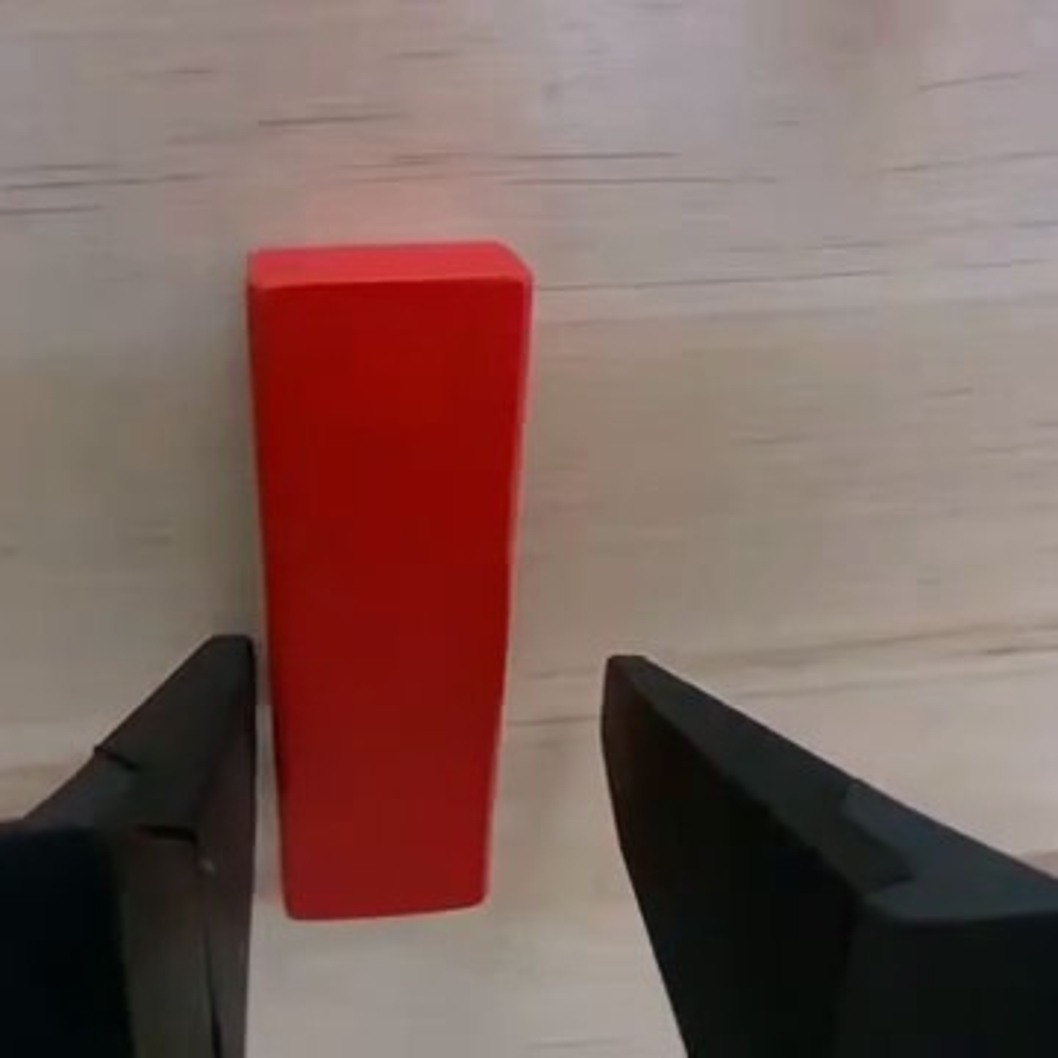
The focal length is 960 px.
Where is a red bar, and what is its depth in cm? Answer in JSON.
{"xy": [389, 324], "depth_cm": 8.4}
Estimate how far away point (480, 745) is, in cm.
10.7
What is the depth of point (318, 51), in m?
0.083
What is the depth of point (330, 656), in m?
0.099
